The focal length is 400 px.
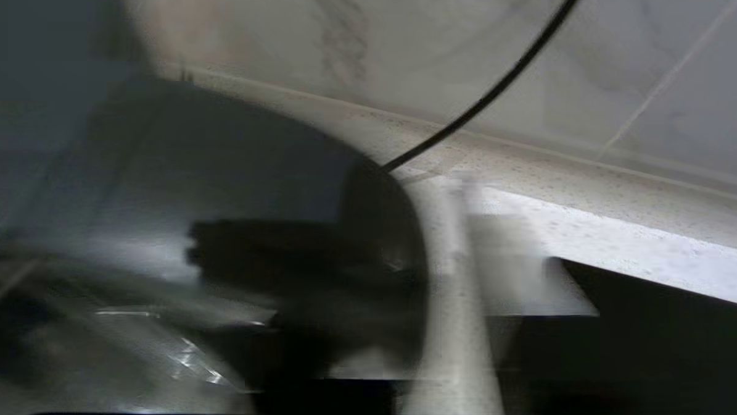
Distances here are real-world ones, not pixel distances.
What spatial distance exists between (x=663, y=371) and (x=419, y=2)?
11.48 inches

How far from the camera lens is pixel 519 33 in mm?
246

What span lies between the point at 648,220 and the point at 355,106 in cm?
25.8

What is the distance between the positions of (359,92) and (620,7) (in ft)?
0.57

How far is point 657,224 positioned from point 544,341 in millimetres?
153

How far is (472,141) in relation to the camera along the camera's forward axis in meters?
0.33

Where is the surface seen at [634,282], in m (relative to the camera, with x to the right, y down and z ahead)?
(0.202, 0.057, 0.305)

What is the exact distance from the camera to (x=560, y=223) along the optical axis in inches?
12.97

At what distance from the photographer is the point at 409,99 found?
1.006ft

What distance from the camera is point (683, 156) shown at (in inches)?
11.68

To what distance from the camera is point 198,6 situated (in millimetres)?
274

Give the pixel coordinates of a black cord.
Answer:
[496,91]

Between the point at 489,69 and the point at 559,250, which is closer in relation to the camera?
the point at 489,69

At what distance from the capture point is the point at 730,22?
21.8 centimetres

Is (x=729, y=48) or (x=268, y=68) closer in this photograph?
(x=729, y=48)

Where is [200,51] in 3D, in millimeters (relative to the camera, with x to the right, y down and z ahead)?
(-130, -120, 308)

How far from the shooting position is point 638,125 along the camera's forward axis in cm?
28.3
